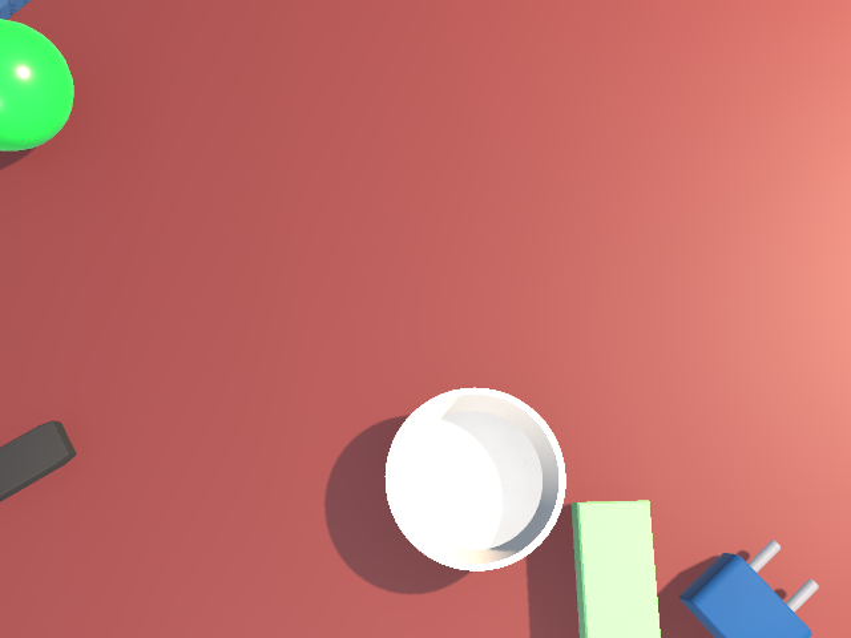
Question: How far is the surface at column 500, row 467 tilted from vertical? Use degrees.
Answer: 90°

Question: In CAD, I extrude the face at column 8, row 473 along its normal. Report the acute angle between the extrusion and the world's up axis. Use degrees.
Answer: 0°

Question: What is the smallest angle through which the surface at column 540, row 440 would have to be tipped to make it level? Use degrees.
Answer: 77°

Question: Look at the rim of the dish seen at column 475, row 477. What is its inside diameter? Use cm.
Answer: 6.3 centimeters

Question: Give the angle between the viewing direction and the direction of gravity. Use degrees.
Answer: 13°

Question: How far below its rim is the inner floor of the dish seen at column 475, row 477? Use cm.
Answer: 1.9 centimeters

